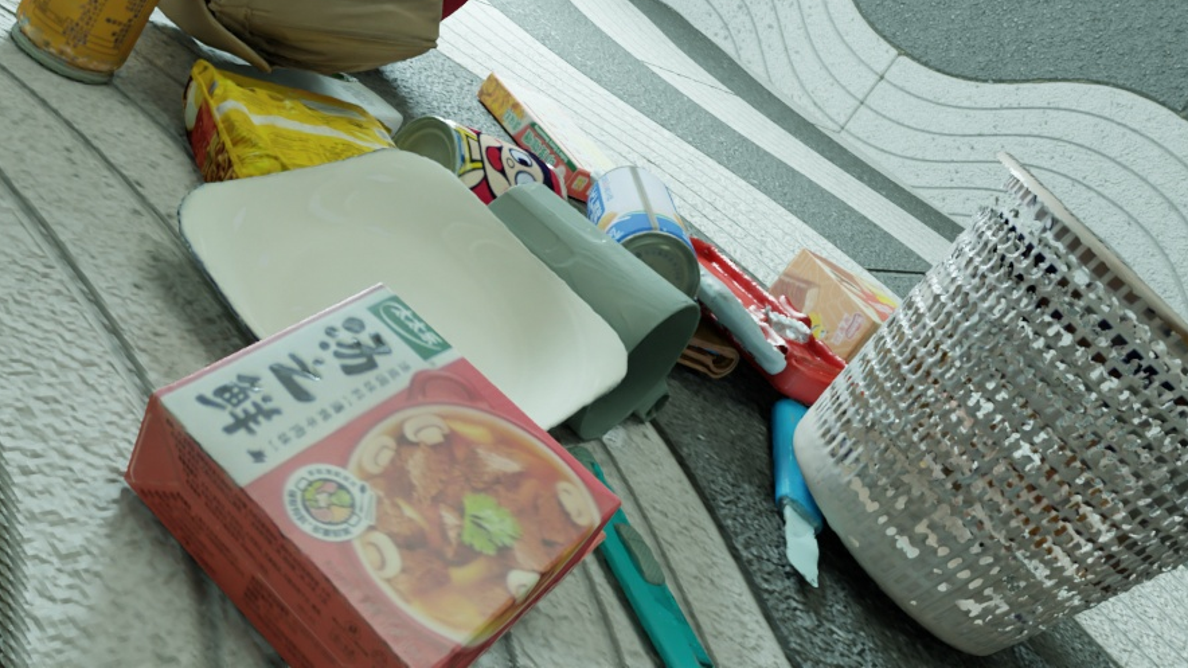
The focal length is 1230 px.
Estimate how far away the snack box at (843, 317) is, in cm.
88.5
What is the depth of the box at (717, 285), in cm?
82.8
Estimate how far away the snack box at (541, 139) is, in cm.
101.4
